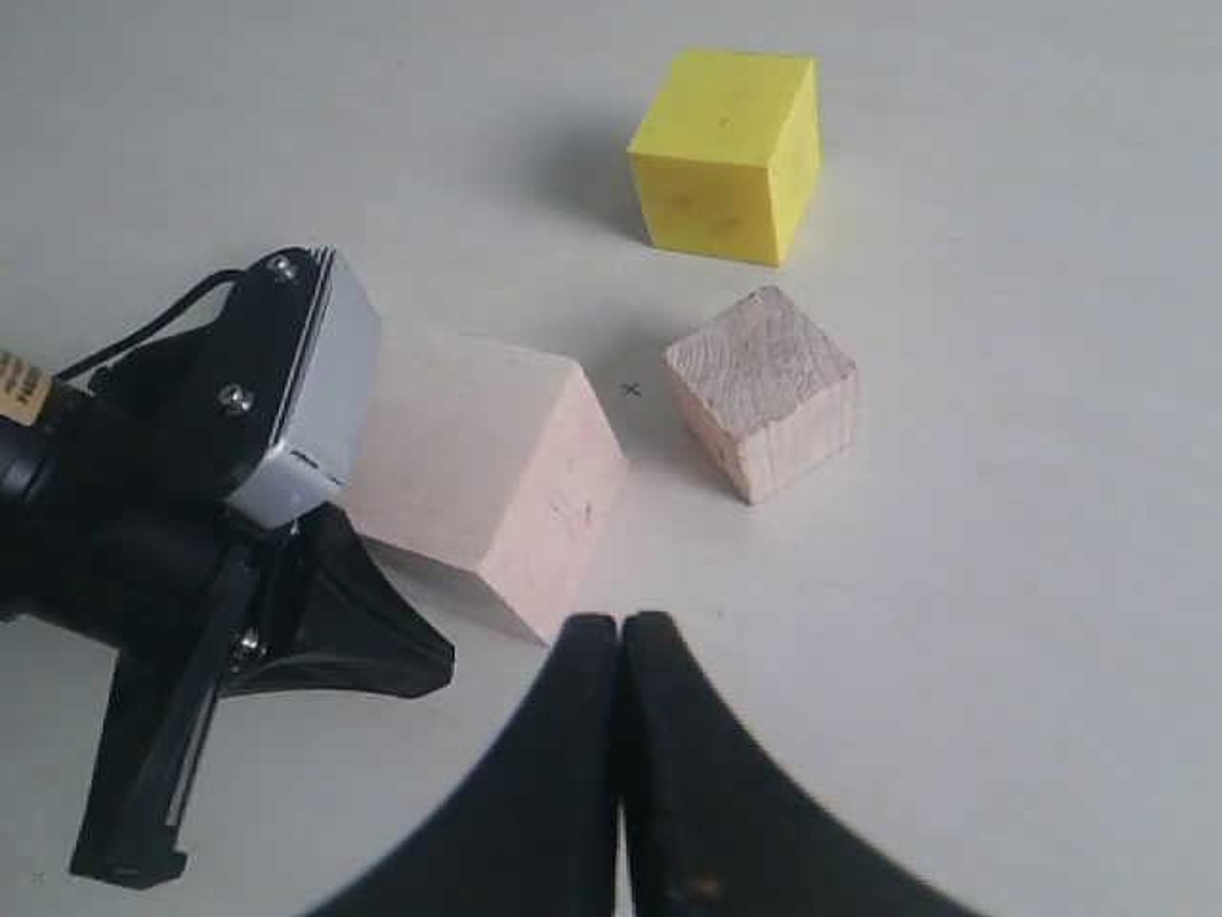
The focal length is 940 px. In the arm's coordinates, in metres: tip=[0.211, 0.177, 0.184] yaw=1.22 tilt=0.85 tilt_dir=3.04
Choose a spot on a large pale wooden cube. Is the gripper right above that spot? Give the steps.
Large pale wooden cube: pixel (489, 467)
Going straight down, the gripper lands at: (771, 814)
Error right in the picture ≈ -0.074 m
Error up in the picture ≈ 0.094 m
Picture right, in the arm's axes = (cos(yaw), sin(yaw)) = (cos(1.22), sin(1.22)) = (0.344, 0.939)
Picture up, in the arm's axes = (-sin(yaw), cos(yaw)) = (-0.939, 0.344)
Move = error right · picture right + error up · picture up = -0.074 · (0.344, 0.939) + 0.094 · (-0.939, 0.344) = (-0.114, -0.037) m
Goal = tip + move = (0.211, 0.177) + (-0.114, -0.037) = (0.097, 0.140) m
Distance to move = √((-0.114)² + (-0.037)²) = 0.120 m
Lined up (within 0.02 m)? 0.120 ≥ 0.02, so no
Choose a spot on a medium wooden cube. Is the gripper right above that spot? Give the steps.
Medium wooden cube: pixel (766, 386)
Going straight down, the gripper lands at: (771, 814)
Error right in the picture ≈ 0.011 m
Error up in the picture ≈ 0.131 m
Picture right, in the arm's axes = (cos(yaw), sin(yaw)) = (cos(1.22), sin(1.22)) = (0.344, 0.939)
Picture up, in the arm's axes = (-sin(yaw), cos(yaw)) = (-0.939, 0.344)
Move = error right · picture right + error up · picture up = 0.011 · (0.344, 0.939) + 0.131 · (-0.939, 0.344) = (-0.119, 0.055) m
Goal = tip + move = (0.211, 0.177) + (-0.119, 0.055) = (0.092, 0.232) m
Distance to move = √((-0.119)² + 0.055²) = 0.131 m
Lined up (within 0.02 m)? 0.131 ≥ 0.02, so no
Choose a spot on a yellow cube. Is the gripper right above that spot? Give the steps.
Yellow cube: pixel (722, 151)
Going straight down, the gripper lands at: (771, 814)
Error right in the picture ≈ 0.000 m
Error up in the picture ≈ 0.234 m
Picture right, in the arm's axes = (cos(yaw), sin(yaw)) = (cos(1.22), sin(1.22)) = (0.344, 0.939)
Picture up, in the arm's axes = (-sin(yaw), cos(yaw)) = (-0.939, 0.344)
Move = error right · picture right + error up · picture up = 0.000 · (0.344, 0.939) + 0.234 · (-0.939, 0.344) = (-0.220, 0.080) m
Goal = tip + move = (0.211, 0.177) + (-0.220, 0.080) = (-0.009, 0.257) m
Distance to move = √((-0.220)² + 0.080²) = 0.234 m
Lined up (within 0.02 m)? 0.234 ≥ 0.02, so no
